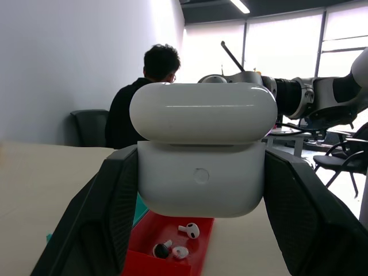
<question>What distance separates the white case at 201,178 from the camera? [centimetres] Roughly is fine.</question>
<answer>9 centimetres</answer>
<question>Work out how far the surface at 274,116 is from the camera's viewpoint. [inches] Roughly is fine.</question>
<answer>3 inches</answer>
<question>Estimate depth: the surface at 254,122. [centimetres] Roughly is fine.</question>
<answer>8 centimetres</answer>
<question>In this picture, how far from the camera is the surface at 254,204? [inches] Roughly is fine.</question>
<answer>3 inches</answer>
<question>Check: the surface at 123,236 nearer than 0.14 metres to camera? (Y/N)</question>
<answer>Y</answer>
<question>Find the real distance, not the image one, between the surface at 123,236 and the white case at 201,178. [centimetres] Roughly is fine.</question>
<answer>3 centimetres</answer>
